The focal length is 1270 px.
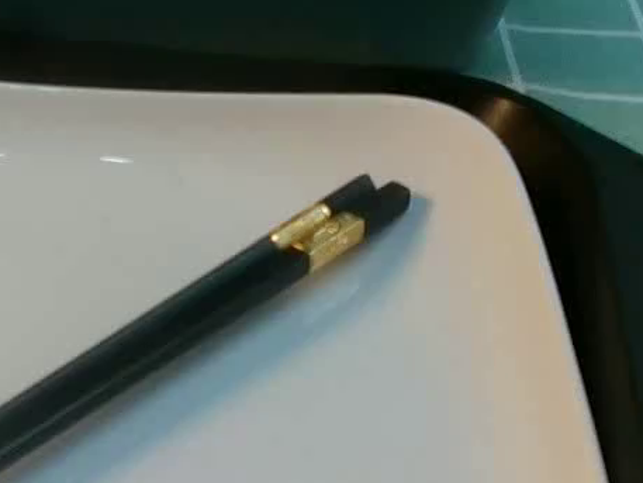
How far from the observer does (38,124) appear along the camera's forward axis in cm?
35.7

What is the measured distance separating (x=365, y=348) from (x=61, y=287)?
0.076 m

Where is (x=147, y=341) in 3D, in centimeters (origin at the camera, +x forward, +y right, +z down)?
(28.8, -4.0, 2.3)

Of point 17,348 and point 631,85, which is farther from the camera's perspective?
point 631,85

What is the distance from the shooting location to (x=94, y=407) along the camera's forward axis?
0.278m

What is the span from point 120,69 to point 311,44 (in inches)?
2.41

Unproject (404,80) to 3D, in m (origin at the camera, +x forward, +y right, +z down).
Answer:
(0.388, 0.024, -0.047)

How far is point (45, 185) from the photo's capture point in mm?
342

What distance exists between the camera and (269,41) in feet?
1.325

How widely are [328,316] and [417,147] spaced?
64 millimetres

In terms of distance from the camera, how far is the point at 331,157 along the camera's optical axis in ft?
1.181

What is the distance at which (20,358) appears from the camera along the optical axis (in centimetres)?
29.1

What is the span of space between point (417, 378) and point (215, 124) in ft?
0.339

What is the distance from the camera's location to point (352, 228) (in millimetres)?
325

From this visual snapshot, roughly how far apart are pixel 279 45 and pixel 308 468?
17.2 cm

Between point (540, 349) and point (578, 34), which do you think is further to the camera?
point (578, 34)

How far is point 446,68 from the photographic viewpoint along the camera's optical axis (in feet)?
1.365

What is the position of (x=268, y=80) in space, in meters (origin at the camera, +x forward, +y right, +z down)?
(0.387, -0.016, -0.048)

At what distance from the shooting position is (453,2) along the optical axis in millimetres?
390

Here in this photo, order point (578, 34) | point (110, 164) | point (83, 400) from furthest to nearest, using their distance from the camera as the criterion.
point (578, 34)
point (110, 164)
point (83, 400)

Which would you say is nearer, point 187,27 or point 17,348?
point 17,348

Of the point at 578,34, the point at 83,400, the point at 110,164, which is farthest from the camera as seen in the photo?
the point at 578,34

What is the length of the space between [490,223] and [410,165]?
3.1 cm
